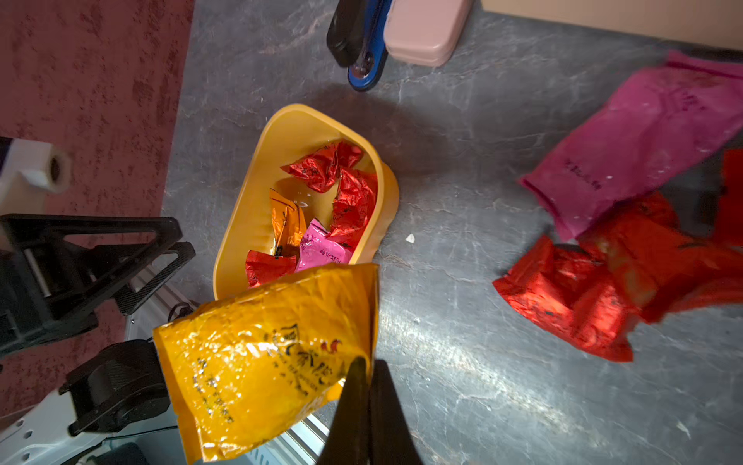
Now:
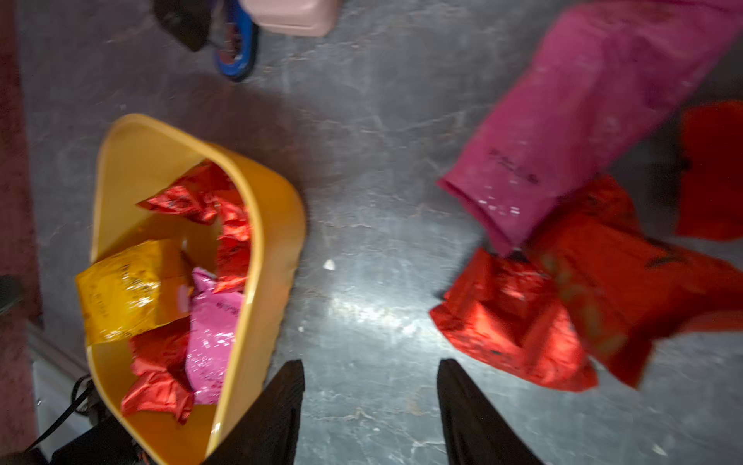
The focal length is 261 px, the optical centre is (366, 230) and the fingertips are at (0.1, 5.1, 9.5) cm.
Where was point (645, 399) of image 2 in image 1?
[673, 380]
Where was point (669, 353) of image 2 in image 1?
[697, 343]
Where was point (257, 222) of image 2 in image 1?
[382, 188]
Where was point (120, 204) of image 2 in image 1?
[265, 166]
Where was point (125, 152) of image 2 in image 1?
[281, 128]
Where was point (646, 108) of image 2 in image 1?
[693, 146]
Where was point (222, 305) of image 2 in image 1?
[324, 252]
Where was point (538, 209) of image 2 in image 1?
[597, 207]
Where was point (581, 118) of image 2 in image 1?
[640, 146]
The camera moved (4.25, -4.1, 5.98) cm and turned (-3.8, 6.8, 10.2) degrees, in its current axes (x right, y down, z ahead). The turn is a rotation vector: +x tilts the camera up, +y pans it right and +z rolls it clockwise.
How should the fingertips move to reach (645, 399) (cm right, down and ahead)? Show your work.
In image 1: (673, 380)
Lens distortion: small
Corrected for the turn = (673, 380) rotated by (3.8, -6.8, -10.2) degrees = (618, 296)
Parallax in y = 296 − 399 = -103 px
Pixels from centre = 296 − 230 = 66 px
Depth = (focal length × move down − pixels from centre × move ahead) / parallax = (261 × (-4.1) − 66 × 5.98) / (-103) = (-1070.1 − 394.68) / (-103) = -1464.78 / (-103) = 14.2 cm
Right of the camera ≈ 15.2 cm
Down from the camera ≈ 8.6 cm
From the fingertips = (right, down, depth) − fingertips = (15.2, 8.6, 14.2) − (0.1, 5.1, 9.5) = (15.1, 3.5, 4.7) cm
Between the fingers? no
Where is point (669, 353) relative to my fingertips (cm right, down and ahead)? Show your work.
In image 1: (697, 343)
Lens distortion: small
Corrected for the turn = (697, 343) rotated by (3.8, -6.8, -10.2) degrees = (633, 262)
Parallax in y = 262 − 353 = -91 px
Pixels from centre = 262 − 230 = 32 px
Depth = (focal length × move down − pixels from centre × move ahead) / parallax = (261 × (-4.1) − 32 × 5.98) / (-91) = (-1070.1 − 191.36) / (-91) = -1261.46 / (-91) = 13.9 cm
Right of the camera ≈ 16.2 cm
Down from the camera ≈ 6.1 cm
From the fingertips = (right, down, depth) − fingertips = (16.2, 6.1, 13.9) − (0.1, 5.1, 9.5) = (16.1, 1.0, 4.4) cm
Between the fingers? no
